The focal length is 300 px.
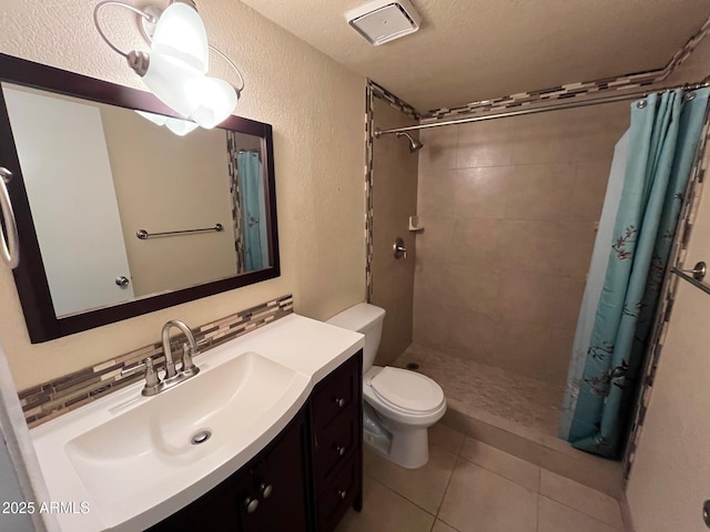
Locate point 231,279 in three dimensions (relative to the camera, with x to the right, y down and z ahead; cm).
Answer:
(-49, 5, 118)

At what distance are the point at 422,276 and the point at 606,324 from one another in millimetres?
1355

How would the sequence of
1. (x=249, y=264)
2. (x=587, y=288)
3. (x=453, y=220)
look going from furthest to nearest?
(x=453, y=220) → (x=587, y=288) → (x=249, y=264)

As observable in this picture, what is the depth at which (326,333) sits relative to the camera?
1.25 metres

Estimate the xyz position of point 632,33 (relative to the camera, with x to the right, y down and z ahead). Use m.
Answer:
(1.19, -1.00, 1.29)

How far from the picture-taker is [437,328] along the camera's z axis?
263 cm

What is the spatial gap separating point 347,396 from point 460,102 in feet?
6.85

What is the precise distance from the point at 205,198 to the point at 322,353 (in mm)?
731

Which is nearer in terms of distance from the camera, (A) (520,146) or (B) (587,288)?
(B) (587,288)

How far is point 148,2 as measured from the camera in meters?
0.87

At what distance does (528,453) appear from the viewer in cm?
167

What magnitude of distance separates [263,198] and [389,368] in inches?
48.0

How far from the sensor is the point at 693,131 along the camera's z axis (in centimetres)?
118

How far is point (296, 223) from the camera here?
144cm

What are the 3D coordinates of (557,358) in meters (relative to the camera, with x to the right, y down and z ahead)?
(1.46, 0.67, 2.17)

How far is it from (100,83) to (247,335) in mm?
927

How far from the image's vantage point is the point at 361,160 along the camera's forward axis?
181cm

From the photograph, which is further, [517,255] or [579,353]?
[517,255]

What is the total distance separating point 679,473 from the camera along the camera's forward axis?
958mm

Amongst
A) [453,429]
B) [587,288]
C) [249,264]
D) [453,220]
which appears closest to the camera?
[249,264]

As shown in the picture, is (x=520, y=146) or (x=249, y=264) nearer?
(x=249, y=264)

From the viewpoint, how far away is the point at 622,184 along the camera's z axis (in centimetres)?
136

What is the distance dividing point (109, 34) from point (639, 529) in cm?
248
